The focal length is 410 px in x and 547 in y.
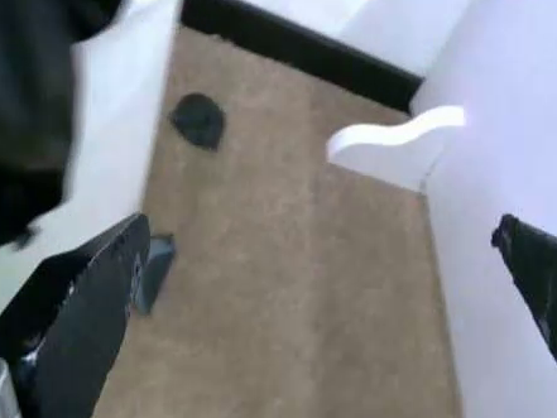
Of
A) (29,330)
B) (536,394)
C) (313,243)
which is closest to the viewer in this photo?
(29,330)

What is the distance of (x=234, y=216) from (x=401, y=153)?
0.227 metres

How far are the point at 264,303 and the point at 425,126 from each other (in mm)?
264

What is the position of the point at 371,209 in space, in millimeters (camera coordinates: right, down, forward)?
(121, 0, 531)

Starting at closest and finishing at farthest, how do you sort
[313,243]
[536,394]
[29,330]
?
1. [29,330]
2. [536,394]
3. [313,243]

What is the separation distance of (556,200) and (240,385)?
31.4 cm

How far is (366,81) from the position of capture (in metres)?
0.608

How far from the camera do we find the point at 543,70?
40.4cm

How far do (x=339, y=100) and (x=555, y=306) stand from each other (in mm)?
517

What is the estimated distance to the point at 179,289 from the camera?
40.4cm

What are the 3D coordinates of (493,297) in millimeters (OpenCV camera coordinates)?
(220, 68, 417)

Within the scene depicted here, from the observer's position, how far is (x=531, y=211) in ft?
1.278

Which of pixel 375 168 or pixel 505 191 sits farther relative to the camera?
pixel 375 168

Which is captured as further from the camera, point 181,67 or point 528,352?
point 181,67

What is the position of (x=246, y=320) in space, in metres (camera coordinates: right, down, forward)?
(-0.032, 0.084, 0.414)

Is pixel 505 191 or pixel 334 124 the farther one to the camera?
pixel 334 124

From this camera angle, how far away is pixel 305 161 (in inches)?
20.78

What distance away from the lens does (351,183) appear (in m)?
0.537

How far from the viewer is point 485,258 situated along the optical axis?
436 millimetres

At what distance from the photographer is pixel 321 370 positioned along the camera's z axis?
1.368 feet

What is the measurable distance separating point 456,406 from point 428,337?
0.062 meters

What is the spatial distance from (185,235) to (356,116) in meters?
0.292

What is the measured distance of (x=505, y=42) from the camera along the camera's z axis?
461 mm
